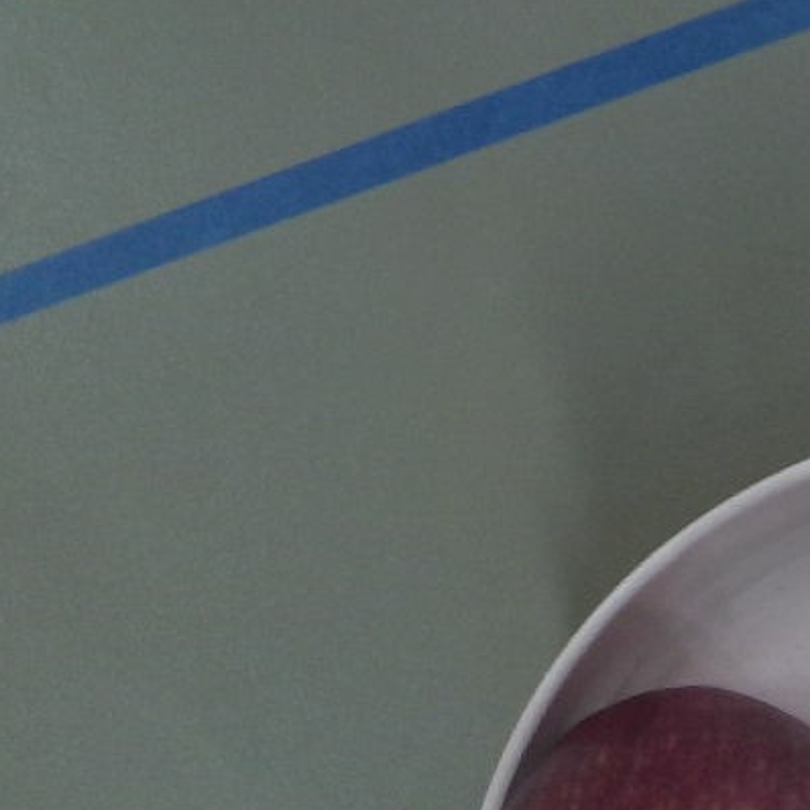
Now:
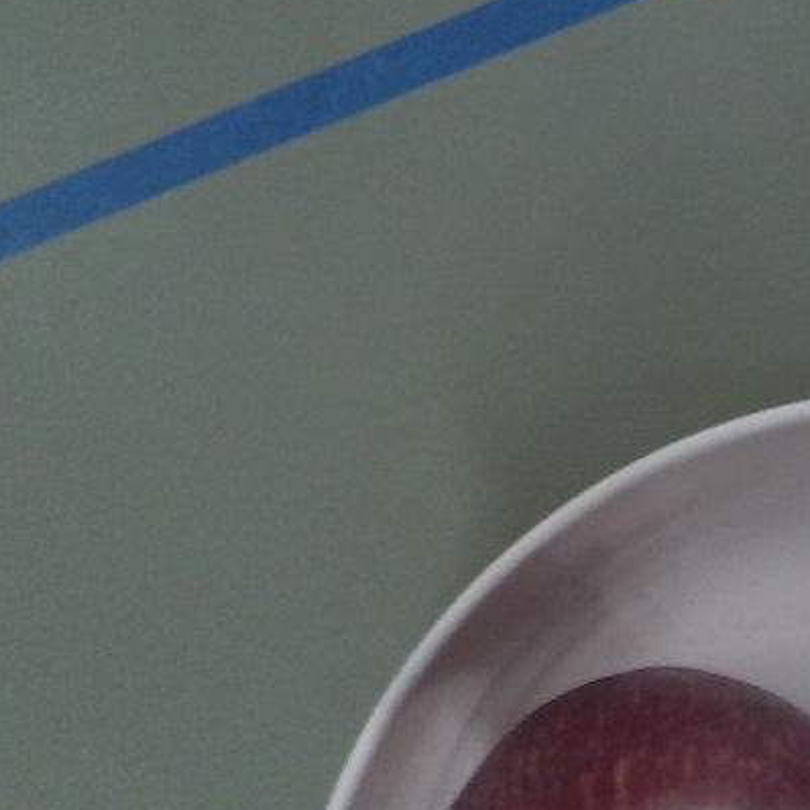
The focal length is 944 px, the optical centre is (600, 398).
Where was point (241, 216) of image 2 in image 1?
[413, 223]
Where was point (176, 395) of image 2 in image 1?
[347, 383]
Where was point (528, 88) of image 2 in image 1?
[681, 116]
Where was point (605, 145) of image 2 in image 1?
[750, 171]
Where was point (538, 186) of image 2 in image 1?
[686, 206]
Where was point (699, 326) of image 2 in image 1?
out of view
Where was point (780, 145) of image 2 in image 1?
out of view
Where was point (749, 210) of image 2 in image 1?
out of view
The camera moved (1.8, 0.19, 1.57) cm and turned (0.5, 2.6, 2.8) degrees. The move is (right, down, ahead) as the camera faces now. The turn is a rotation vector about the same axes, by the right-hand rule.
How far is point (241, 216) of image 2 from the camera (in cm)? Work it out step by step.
Same point in image 1: (413, 223)
Lens distortion: small
With the camera's turn undone = (413, 223) rotated by (-0.5, -2.6, -2.8) degrees = (360, 240)
Parallax in x = 360 - 241 = 119 px
Pixels from centre = 360 - 600 = -240 px
Depth = (focal length * move right - pixels from centre * move ahead) / parallax = (944 * 1.8 - (-240) * 1.57) / 119 = (1699.2 - (-376.8)) / 119 = 2076 / 119 = 17.4 cm
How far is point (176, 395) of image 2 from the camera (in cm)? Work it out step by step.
Same point in image 1: (347, 383)
Lens distortion: small
With the camera's turn undone = (347, 383) rotated by (-0.5, -2.6, -2.8) degrees = (300, 405)
Parallax in x = 300 - 176 = 124 px
Pixels from centre = 300 - 600 = -300 px
Depth = (focal length * move right - pixels from centre * move ahead) / parallax = (944 * 1.8 - (-300) * 1.57) / 124 = (1699.2 - (-471)) / 124 = 2170.2 / 124 = 17.5 cm
